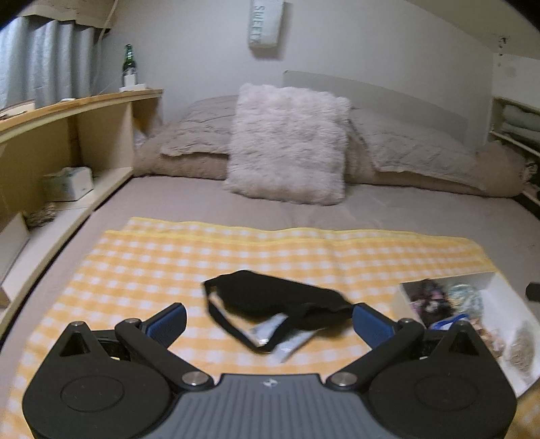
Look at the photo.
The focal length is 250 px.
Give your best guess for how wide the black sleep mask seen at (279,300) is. 18.8 centimeters.
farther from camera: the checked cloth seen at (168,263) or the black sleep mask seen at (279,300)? The checked cloth.
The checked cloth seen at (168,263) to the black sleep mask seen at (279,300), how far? 22.4 centimeters.
